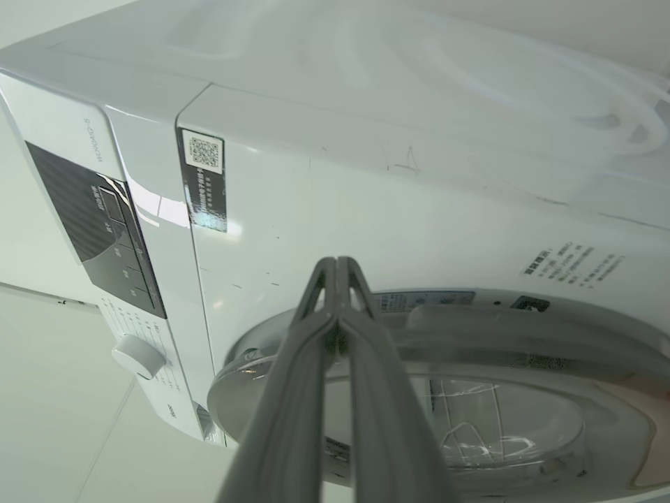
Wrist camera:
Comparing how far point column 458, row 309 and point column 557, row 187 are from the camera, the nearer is point column 557, row 187.
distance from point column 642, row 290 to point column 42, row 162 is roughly 387 mm
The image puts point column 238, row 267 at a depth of 241 mm.
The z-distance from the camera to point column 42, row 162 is 216 mm.
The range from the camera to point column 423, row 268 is 217 mm.
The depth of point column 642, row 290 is 208 mm.
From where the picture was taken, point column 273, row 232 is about 214 mm away.
